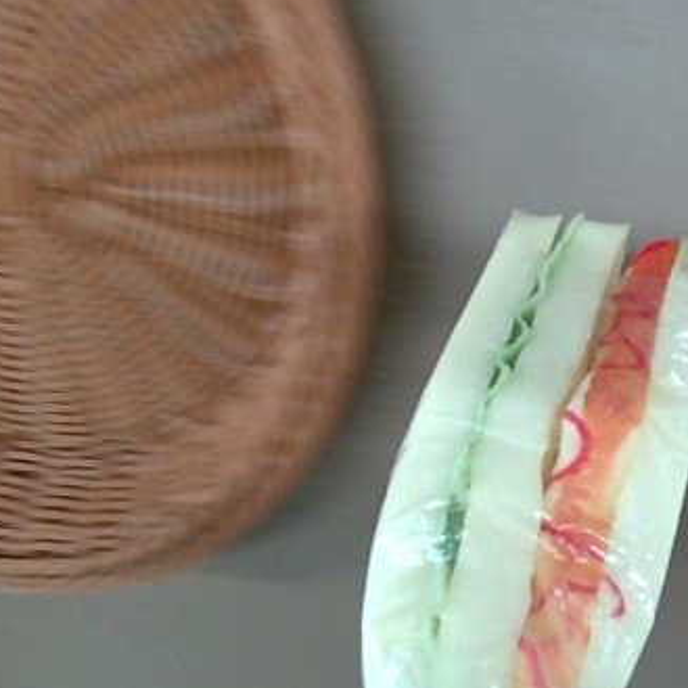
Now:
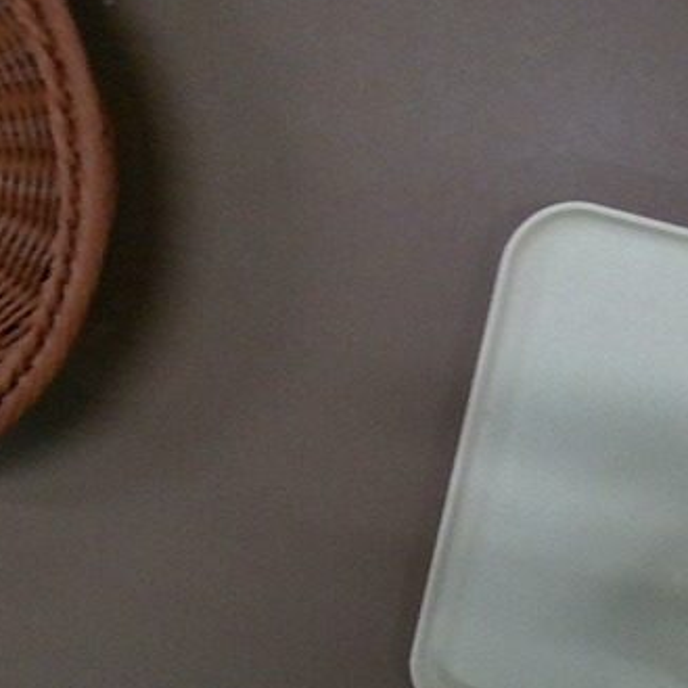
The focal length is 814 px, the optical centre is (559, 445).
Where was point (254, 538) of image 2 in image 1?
hidden
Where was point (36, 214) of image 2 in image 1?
[250, 234]
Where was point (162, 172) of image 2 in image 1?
[404, 160]
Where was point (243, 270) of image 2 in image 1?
hidden
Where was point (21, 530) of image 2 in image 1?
[253, 607]
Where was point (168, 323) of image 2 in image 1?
[421, 354]
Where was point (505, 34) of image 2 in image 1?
out of view
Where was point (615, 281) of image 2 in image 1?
out of view
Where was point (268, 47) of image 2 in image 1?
out of view
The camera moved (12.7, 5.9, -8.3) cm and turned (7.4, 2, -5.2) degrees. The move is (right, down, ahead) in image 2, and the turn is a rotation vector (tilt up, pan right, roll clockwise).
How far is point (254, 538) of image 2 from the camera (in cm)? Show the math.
In image 1: hidden, so can't triangulate
Depth by eye ≈ 41.2 cm
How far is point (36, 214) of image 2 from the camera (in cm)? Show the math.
In image 1: (250, 234)
Lens distortion: small
With the camera's turn undone = (250, 234) rotated by (-7.4, -2, 5.2) degrees = (241, 313)
Parallax in x = 241 - 36 = 205 px
Pixels from centre = 241 - 559 = -318 px
Depth = (focal length · move right - pixels from centre · move ahead) / parallax = (814 · 12.7 - (-318) · (-8.3)) / 205 = (10337.8 - 2639.4) / 205 = 7698.4 / 205 = 37.6 cm
